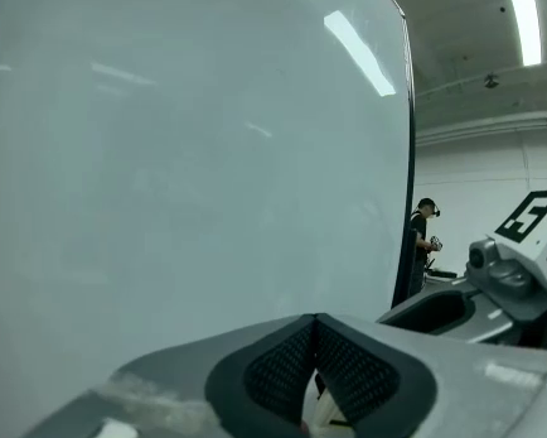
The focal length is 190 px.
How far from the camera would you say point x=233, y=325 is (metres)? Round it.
Around 0.14 metres
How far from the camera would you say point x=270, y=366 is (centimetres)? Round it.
Around 7 centimetres
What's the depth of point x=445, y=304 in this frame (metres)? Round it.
Around 0.11 metres
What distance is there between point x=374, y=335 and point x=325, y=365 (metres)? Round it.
Around 0.04 metres
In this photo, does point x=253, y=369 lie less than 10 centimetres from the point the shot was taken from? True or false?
True
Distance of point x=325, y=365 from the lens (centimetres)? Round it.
Around 9 centimetres
